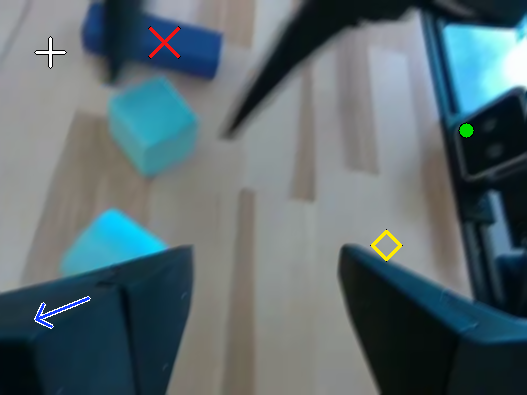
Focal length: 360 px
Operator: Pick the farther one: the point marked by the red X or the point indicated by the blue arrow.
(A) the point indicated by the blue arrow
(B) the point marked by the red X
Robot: B
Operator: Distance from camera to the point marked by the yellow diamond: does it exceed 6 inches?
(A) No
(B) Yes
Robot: B
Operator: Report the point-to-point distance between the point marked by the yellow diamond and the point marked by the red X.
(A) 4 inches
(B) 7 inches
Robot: B
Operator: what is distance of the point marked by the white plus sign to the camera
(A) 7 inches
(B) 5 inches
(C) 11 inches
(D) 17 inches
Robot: A
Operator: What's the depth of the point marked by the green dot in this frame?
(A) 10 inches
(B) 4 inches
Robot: A
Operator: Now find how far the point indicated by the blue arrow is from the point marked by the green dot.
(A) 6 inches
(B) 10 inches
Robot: B
